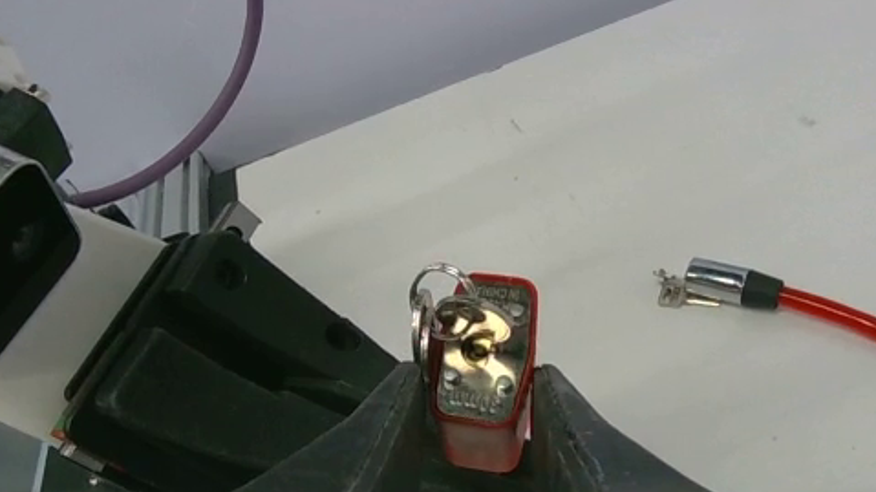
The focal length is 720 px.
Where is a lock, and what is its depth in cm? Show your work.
Pixel: (472, 341)
Endpoints: (421, 365), (531, 372)
Span in pixels = sqrt((531 - 421)^2 + (372 - 365)^2) = 110 px
Actual span ≈ 2.1 cm
Depth = focal length * actual span / span in pixels = 720 * 2.1 / 110 = 13.7 cm
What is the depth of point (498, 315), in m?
0.137
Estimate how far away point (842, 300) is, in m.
0.460
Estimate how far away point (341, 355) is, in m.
0.187
